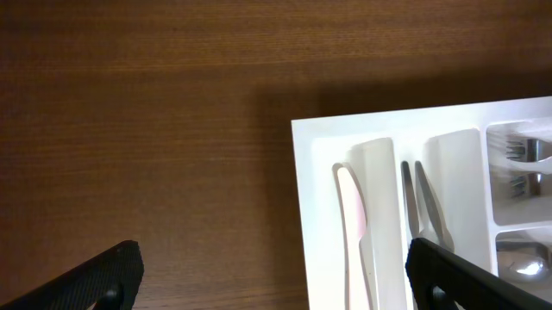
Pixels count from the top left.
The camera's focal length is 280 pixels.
<question>displacement to the utensil located at (522,254), fingertip origin, gripper axes
(in cm)</question>
<answer>26.0cm to the right; 15.1cm down; 14.7cm forward</answer>
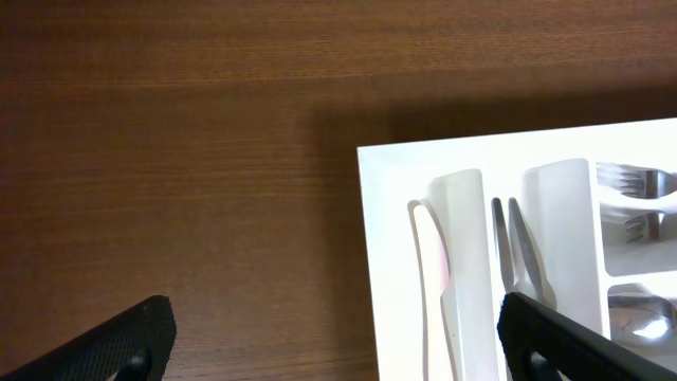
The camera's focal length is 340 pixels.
<question>displacement to the utensil located at (642,313), fingertip origin, gripper axes
(in cm)</question>
<answer>26.2cm to the right; 15.2cm down; 14.7cm forward</answer>
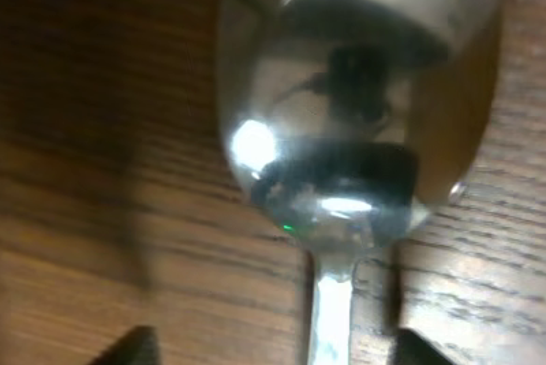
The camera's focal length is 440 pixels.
<question>displacement to the spoon located at (359,30), fingertip origin, gripper axes
(in cm)</question>
<answer>1.4cm to the right; 6.4cm up; 0.0cm back</answer>
